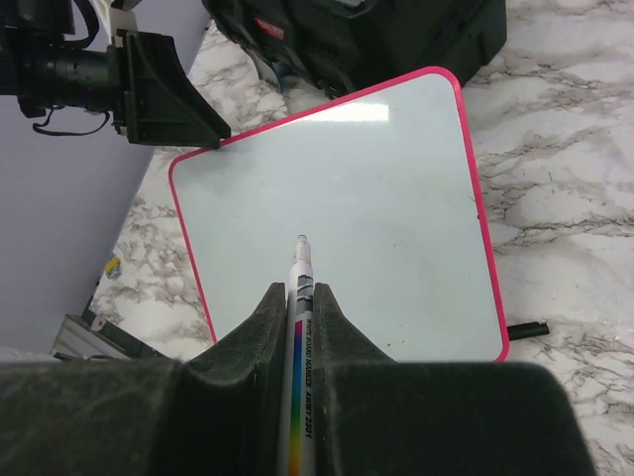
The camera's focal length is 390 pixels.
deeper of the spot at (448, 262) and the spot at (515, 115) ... spot at (515, 115)
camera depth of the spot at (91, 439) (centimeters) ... 3.1
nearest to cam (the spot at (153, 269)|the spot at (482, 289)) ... spot at (482, 289)
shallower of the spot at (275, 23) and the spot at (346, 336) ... spot at (346, 336)
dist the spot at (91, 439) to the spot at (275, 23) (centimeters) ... 51.8
